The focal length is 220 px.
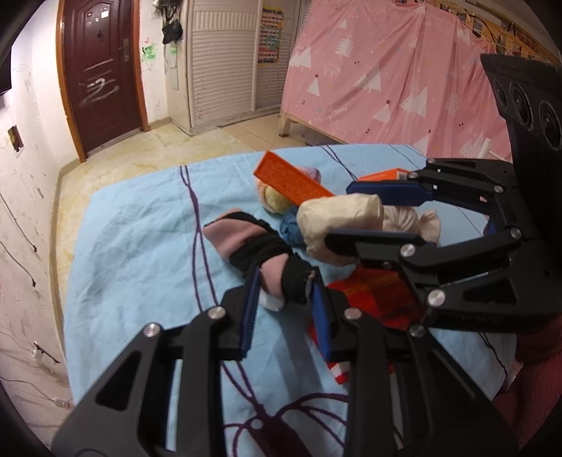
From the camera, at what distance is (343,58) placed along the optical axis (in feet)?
3.96

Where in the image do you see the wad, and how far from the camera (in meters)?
(337, 218), 0.120 meters

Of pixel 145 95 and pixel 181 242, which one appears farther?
pixel 145 95

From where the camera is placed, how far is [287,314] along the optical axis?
14.3 cm

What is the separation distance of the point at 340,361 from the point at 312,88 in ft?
5.91

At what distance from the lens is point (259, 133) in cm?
197.0

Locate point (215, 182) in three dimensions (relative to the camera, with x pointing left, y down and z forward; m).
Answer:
(0.077, -0.045, 0.231)

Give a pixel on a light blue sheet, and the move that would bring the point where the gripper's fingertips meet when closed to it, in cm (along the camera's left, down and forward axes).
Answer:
[140, 246], offset (12.8, -1.3, 3.1)

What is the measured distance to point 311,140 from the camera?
73.36 inches

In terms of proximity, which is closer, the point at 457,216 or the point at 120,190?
the point at 120,190

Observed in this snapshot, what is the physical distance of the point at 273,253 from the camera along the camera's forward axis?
12.9cm

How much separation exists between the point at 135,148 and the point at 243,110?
121.2 cm

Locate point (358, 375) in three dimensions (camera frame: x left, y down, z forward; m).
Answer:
(-0.022, 0.045, 0.049)

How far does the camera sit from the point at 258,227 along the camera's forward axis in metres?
0.14

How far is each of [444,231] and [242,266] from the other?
253 mm

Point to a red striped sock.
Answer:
[379,295]

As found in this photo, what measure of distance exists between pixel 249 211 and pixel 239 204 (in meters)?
0.01

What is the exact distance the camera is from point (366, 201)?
11.9 cm

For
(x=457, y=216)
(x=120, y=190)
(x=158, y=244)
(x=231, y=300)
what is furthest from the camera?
(x=457, y=216)

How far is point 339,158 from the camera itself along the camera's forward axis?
30.1 centimetres
